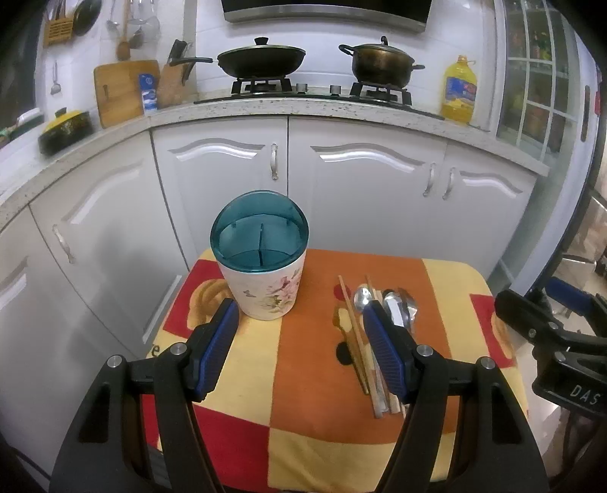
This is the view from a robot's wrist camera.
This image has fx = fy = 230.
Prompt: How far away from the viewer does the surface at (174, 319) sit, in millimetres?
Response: 312 mm, roughly.

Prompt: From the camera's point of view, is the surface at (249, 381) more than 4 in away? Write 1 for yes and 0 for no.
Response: 1

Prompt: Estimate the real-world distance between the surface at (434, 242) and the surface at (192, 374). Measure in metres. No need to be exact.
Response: 0.83 m or so.

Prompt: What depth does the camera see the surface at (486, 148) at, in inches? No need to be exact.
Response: Roughly 18 in from the viewpoint.

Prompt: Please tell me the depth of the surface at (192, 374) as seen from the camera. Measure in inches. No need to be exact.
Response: Maybe 3 in.

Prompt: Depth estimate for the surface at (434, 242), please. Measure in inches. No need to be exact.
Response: It's roughly 29 in from the lens.

